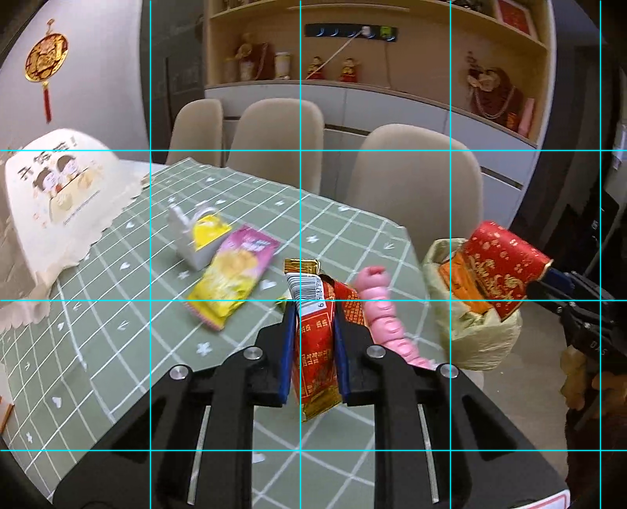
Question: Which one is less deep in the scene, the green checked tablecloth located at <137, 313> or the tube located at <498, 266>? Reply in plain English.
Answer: Of the green checked tablecloth located at <137, 313> and the tube located at <498, 266>, the one in front from the camera's view is the tube.

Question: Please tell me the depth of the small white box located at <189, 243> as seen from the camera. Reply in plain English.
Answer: The camera is separated from the small white box located at <189, 243> by 0.242 meters.

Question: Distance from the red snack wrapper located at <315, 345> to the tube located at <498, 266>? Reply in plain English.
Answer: The real-world distance between the tube located at <498, 266> and the red snack wrapper located at <315, 345> is approximately 0.184 meters.

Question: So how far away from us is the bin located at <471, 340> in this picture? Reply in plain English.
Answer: Seen from the camera, the bin located at <471, 340> lies at a depth of 0.283 meters.

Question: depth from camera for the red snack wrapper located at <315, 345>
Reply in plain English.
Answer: Looking through the camera, the red snack wrapper located at <315, 345> is about 0.100 meters away.

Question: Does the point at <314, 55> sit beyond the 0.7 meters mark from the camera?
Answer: Yep.

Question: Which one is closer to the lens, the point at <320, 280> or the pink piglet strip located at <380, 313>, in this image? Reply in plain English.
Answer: Looking at the point at <320, 280> and the pink piglet strip located at <380, 313>, what sits nearer the lens is the point at <320, 280>.

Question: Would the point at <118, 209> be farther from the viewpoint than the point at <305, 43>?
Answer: Nope.

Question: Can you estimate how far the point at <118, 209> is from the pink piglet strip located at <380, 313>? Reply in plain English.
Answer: The distance from the pink piglet strip located at <380, 313> to the point at <118, 209> is 0.496 meters.

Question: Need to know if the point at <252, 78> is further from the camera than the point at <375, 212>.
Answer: Yep.

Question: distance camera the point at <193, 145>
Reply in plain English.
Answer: The point at <193, 145> sits 1.114 meters from the camera.

